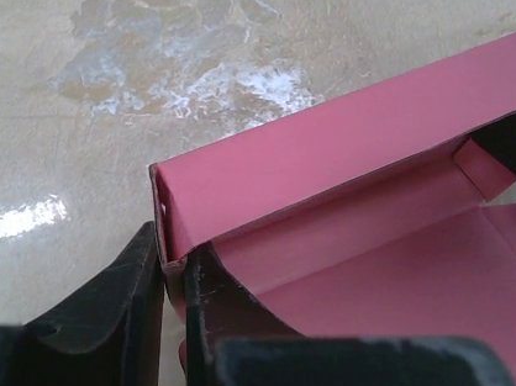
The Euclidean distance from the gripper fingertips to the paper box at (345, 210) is 8 centimeters.
